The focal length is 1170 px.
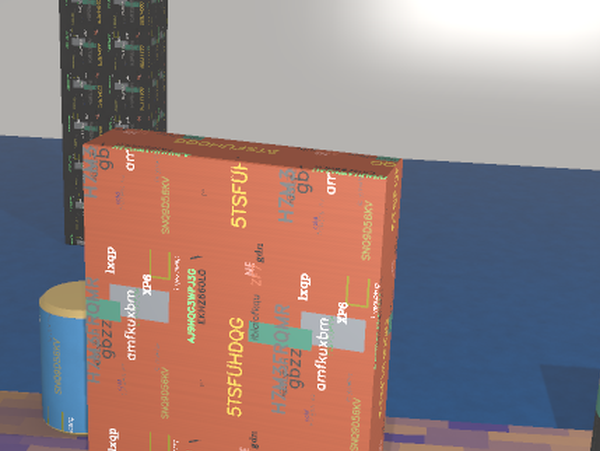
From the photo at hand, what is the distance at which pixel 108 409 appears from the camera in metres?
0.790

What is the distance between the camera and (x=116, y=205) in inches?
29.28

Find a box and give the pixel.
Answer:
(238, 346)

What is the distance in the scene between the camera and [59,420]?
952 millimetres

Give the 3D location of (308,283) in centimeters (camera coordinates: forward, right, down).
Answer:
(72.3, 0.5, 3.6)

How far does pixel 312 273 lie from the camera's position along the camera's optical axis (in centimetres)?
72.0

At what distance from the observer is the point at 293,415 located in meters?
0.753

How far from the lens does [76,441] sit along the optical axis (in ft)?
3.105

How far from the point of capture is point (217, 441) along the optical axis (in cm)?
77.4

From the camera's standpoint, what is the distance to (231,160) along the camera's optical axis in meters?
0.714
